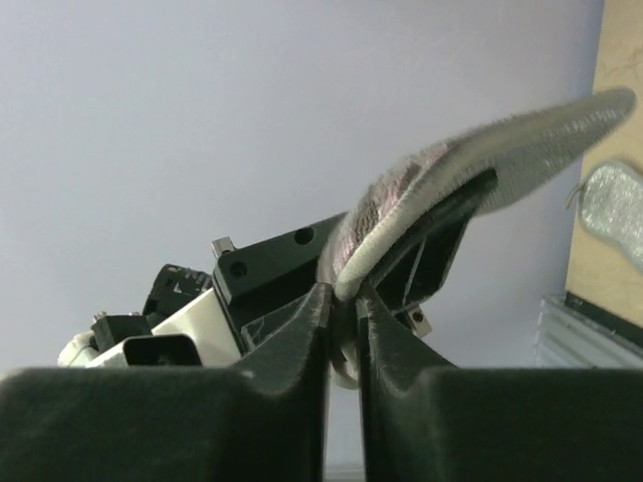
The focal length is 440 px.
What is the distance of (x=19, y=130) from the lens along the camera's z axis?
564mm

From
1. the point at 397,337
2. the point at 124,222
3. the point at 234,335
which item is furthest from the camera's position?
the point at 124,222

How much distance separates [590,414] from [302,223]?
569mm

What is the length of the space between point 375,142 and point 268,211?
170 millimetres

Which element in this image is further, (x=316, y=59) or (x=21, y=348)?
(x=21, y=348)

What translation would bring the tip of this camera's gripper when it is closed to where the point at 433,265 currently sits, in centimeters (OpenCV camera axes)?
(4.8, -1.6, 6.6)

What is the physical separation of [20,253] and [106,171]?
0.528ft

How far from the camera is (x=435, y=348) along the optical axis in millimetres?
639

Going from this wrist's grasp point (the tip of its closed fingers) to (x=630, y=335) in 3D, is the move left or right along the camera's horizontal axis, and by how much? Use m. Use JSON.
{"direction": "right", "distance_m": 0.336}

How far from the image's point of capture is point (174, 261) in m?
0.600

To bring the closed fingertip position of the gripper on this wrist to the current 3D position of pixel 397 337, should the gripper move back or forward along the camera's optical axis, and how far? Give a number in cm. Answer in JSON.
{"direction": "back", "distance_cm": 5.4}

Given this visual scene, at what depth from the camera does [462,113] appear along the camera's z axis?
0.575m

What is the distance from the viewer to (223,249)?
222 mm

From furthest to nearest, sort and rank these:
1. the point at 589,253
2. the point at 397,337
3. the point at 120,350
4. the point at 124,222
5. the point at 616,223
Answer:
1. the point at 124,222
2. the point at 589,253
3. the point at 616,223
4. the point at 120,350
5. the point at 397,337

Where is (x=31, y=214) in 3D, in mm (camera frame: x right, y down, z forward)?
(-374, -34, 584)

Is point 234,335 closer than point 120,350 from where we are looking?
No

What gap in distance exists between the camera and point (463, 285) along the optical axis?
62.1cm

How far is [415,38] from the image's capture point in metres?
0.556

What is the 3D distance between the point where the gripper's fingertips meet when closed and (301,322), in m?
0.046

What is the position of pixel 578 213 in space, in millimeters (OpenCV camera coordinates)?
(327, -35, 533)

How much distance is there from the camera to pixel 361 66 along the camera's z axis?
561 millimetres

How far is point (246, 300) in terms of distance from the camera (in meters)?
0.196

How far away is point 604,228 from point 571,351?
0.595ft

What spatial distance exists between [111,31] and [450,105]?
17.11 inches

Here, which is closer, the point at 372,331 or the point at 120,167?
the point at 372,331

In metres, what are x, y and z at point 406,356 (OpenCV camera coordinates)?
(0.016, 0.022, 0.083)

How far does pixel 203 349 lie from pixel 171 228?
0.416 m
